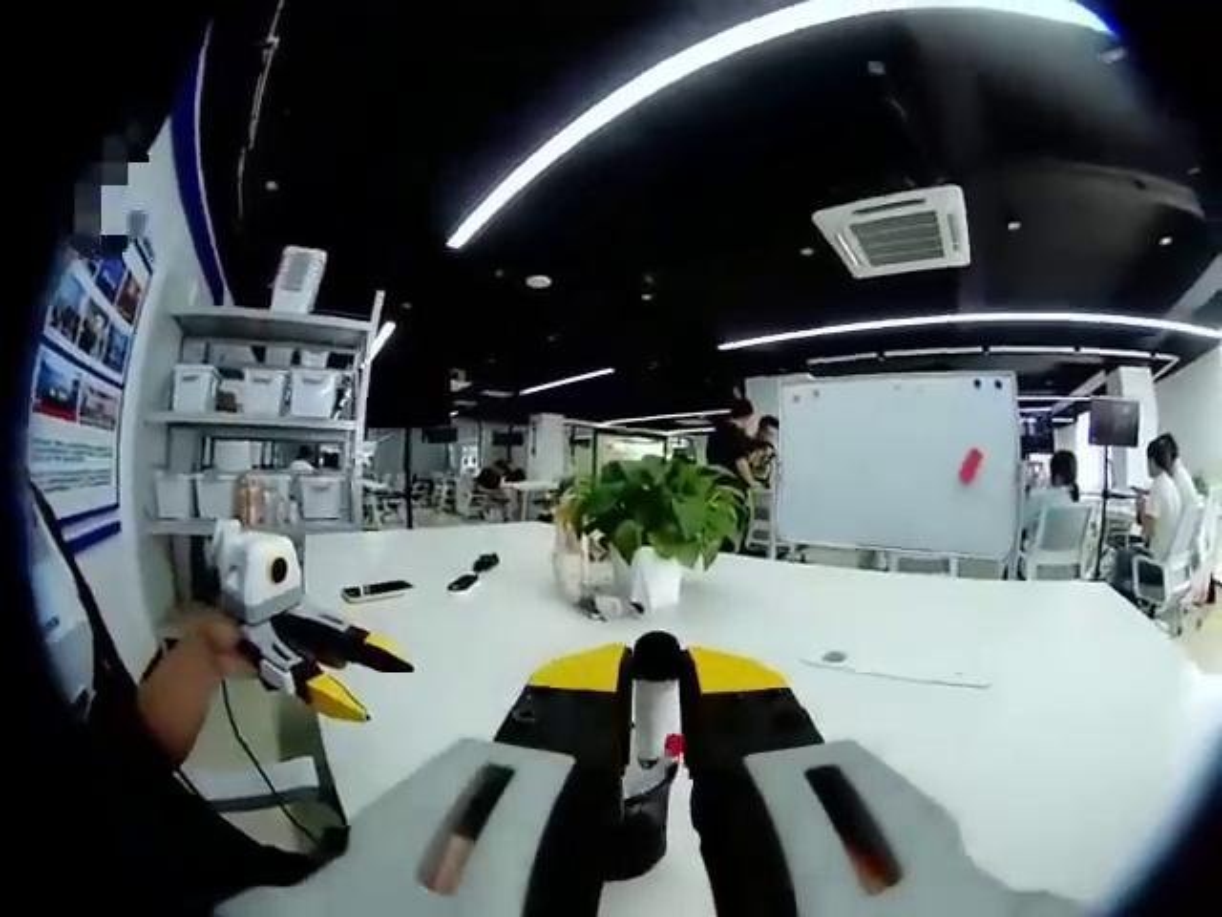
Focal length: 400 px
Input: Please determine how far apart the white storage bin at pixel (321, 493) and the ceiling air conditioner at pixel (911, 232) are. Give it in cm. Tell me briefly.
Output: About 386 cm, straight-line.
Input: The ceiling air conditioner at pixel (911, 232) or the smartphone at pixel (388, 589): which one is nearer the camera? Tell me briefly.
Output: Looks like the smartphone.
